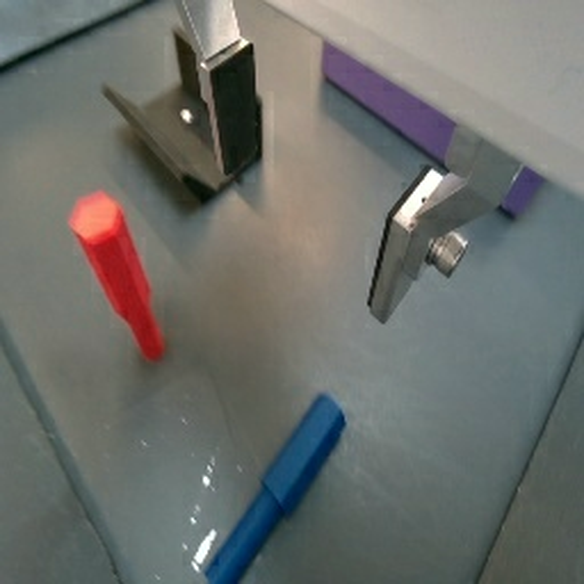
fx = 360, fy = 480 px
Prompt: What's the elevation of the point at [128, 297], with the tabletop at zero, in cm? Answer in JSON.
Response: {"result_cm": 6.1}

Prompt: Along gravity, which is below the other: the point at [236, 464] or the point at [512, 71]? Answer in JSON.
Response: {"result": "point at [236, 464]"}

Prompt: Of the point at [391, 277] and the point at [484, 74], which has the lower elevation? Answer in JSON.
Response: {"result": "point at [391, 277]"}

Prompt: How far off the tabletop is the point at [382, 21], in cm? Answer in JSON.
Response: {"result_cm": 19.2}

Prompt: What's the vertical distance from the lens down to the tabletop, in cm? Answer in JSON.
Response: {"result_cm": 22.7}

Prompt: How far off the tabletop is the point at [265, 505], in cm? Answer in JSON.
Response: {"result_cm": 1.7}

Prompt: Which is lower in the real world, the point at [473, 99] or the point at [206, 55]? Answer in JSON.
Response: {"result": "point at [206, 55]"}

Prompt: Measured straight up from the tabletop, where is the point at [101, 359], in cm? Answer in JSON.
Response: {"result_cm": 0.0}

